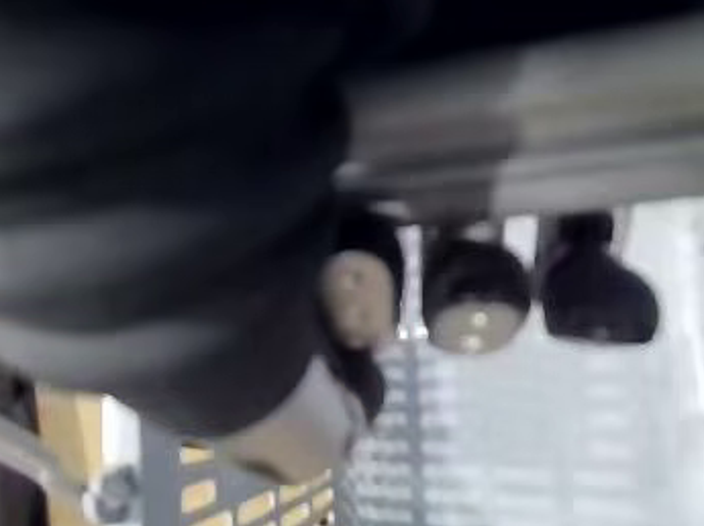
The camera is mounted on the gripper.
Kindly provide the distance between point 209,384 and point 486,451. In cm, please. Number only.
30.5

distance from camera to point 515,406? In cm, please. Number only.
33.8

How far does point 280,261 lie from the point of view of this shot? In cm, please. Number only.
6.2

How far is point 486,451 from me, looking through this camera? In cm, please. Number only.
33.9

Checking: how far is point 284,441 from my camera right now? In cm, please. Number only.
8.4

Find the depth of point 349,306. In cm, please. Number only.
8.4

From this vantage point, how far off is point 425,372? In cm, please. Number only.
35.3

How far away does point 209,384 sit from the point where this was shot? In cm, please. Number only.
6.4

